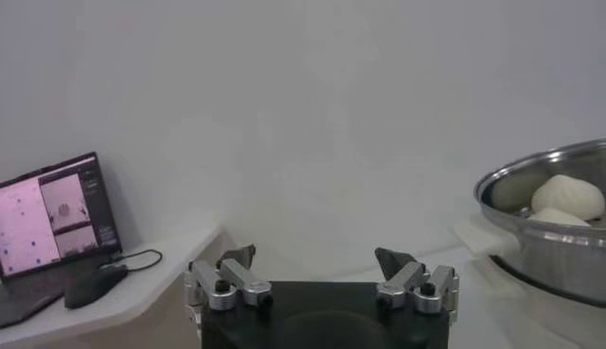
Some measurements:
[request] Could you estimate how far the steamer at pixel (544, 242) is from the camera (inches)?
[reply] It's 11.3 in away.
[request] What distance separates the laptop at pixel (56, 213) from the camera (inches)?
[reply] Around 30.0 in.
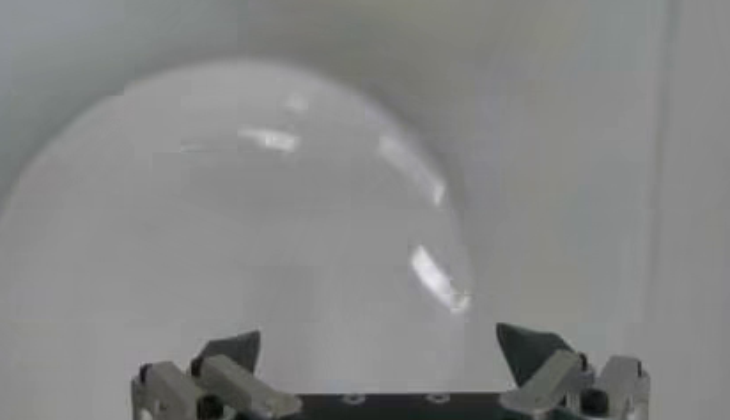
[request] Could you estimate how far the surface at (532, 325) is from the camera (inches)?
[reply] It's 18.8 in away.
[request] What distance separates the surface at (381, 286) from the camera (inches)?
[reply] Around 16.5 in.
